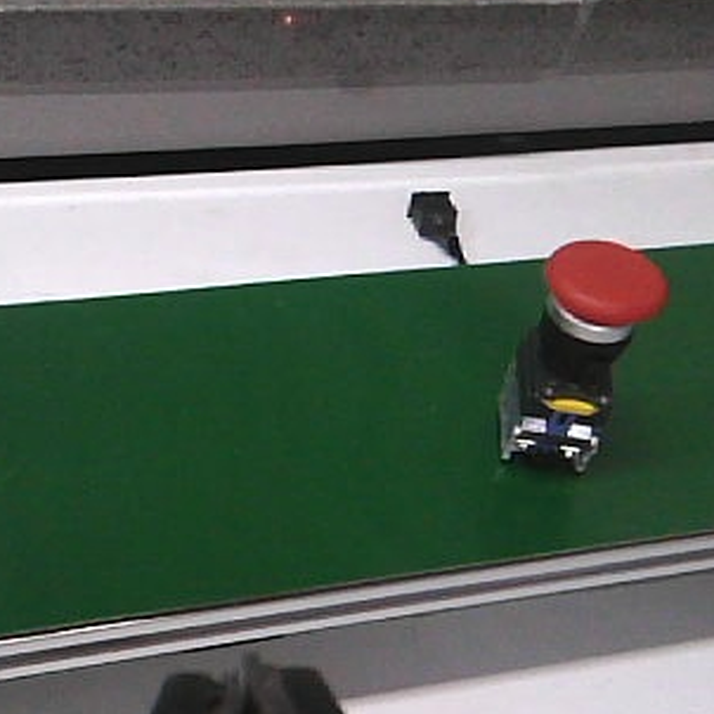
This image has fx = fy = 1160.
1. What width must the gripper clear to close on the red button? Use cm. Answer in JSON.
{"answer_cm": 3.7}
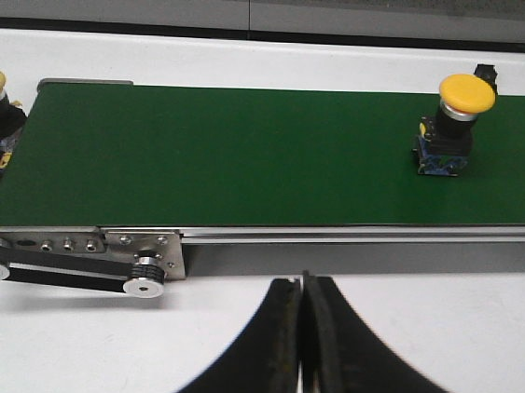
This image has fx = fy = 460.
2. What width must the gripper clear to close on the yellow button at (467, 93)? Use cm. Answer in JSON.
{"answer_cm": 3.7}
